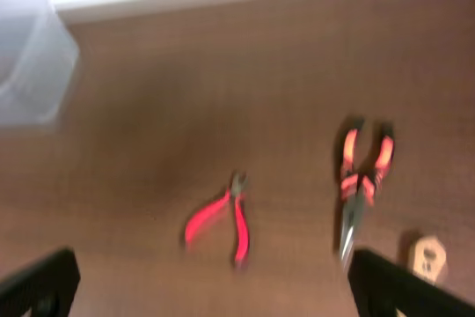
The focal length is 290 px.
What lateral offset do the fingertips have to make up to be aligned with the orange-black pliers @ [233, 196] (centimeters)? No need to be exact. Right: 3cm.
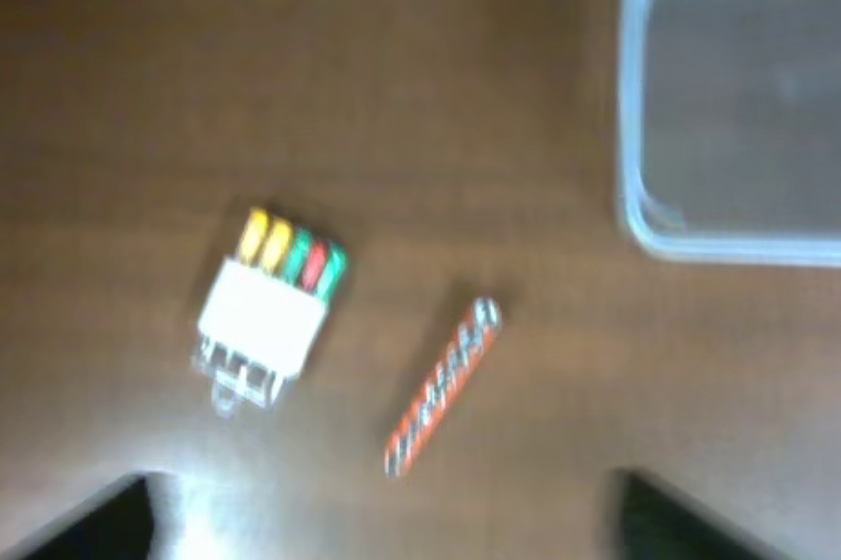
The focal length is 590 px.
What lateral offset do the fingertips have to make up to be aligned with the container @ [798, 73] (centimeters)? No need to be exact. Right: 22cm.
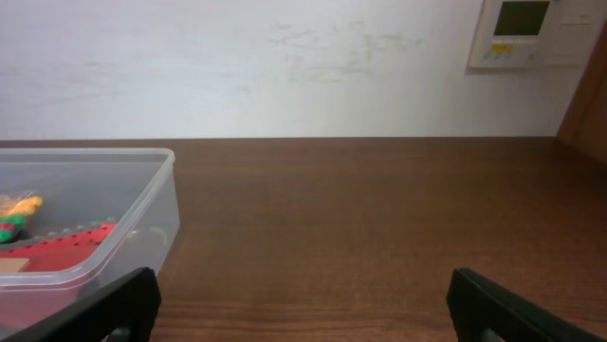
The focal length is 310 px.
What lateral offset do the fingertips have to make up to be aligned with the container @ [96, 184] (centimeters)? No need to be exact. Left: 25cm.
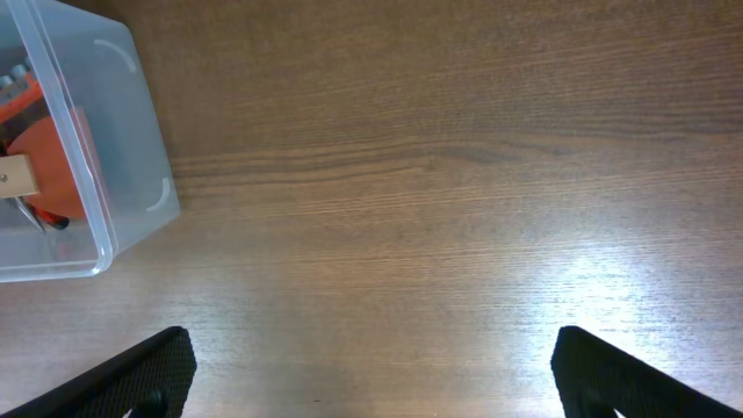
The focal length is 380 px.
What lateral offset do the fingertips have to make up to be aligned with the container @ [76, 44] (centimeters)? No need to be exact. Left: 19cm.
